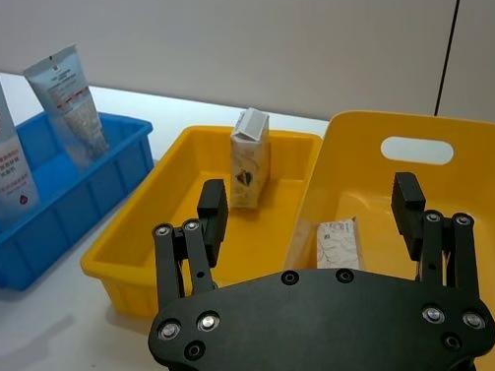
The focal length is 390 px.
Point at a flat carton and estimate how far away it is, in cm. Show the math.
Position in the image: (338, 244)
Edge pixels: (317, 244), (357, 244)
Apparent size = 357 − 317 = 40 px
Physical size ≈ 3.6 cm
Depth = focal length × physical size ÷ apparent size = 390 × 3.6 ÷ 40 = 35.1 cm
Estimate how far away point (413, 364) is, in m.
0.095
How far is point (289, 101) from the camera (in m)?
0.687
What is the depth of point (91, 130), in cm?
48.7
